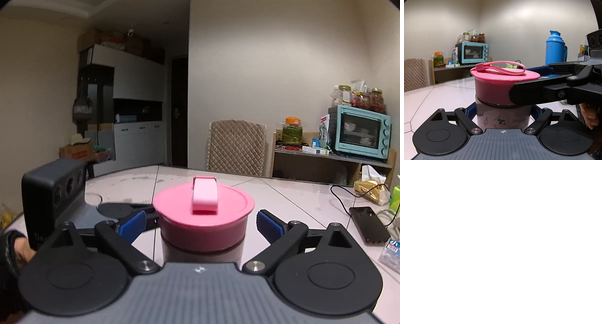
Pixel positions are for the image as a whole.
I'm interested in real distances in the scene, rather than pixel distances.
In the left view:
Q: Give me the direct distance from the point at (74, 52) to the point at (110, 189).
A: 229.6 cm or so.
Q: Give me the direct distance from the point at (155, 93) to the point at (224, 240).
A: 309.6 cm or so.
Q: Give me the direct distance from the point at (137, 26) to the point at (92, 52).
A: 72.6 cm or so.
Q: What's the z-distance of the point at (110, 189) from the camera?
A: Close to 52.4 cm.
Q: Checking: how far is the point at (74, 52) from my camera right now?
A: I'd estimate 160.5 cm.
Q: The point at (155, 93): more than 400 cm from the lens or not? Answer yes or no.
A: No.
